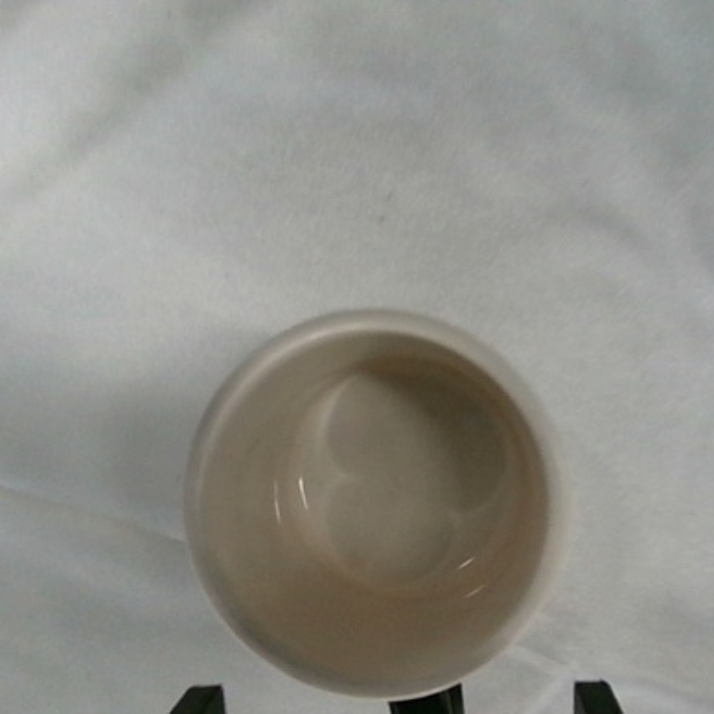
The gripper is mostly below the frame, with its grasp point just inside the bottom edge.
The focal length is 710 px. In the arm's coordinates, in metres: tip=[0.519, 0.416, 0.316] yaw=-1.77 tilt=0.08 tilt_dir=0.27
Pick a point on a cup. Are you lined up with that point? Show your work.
Cup: pixel (359, 534)
Spot straight below the gripper: (425, 594)
Gap right in the image ≈ -0.024 m
Gap up in the image ≈ 0.023 m
Image right, in the arm's axes = (cos(yaw), sin(yaw)) = (cos(-1.77), sin(-1.77)) = (-0.198, -0.980)
Image up, in the arm's axes = (-sin(yaw), cos(yaw)) = (0.980, -0.198)
Move = gap right * image right + gap up * image up = -0.024 * (-0.198, -0.980) + 0.023 * (0.980, -0.198) = (0.027, 0.019) m
Target = tip + move = (0.519, 0.416) + (0.027, 0.019) = (0.546, 0.435) m
Length of the move = sqrt(0.027^2 + 0.019^2) = 0.033 m
Lined up (within 0.02 m)? 0.033 >= 0.02, so no
